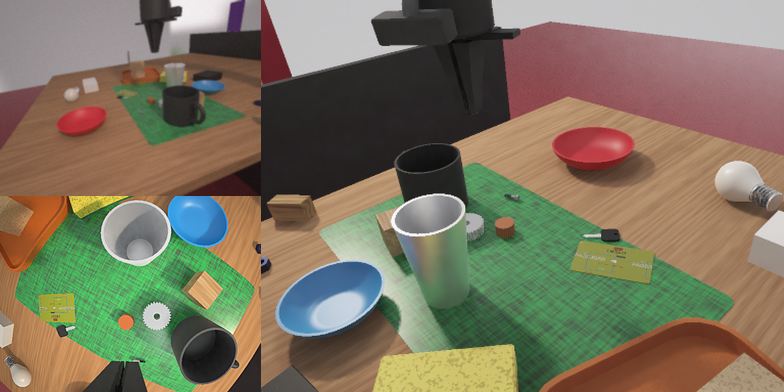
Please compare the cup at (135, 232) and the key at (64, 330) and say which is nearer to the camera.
the cup
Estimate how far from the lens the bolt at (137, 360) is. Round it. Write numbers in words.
twenty-five centimetres
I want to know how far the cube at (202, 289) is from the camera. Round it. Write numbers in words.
nineteen centimetres
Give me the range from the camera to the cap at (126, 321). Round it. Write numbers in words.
twenty-four centimetres
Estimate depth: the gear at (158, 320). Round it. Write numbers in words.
twenty-three centimetres
